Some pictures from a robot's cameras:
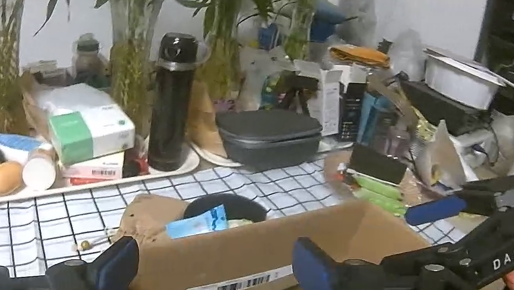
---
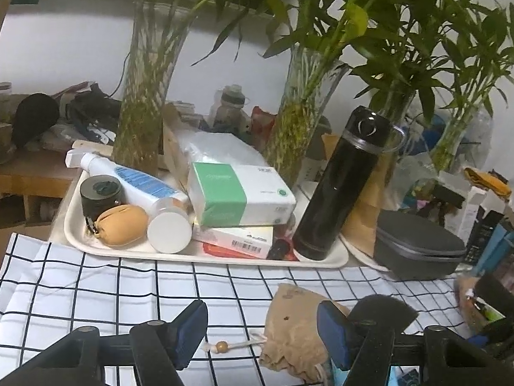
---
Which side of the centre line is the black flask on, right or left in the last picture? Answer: right
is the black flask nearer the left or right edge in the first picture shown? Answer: left
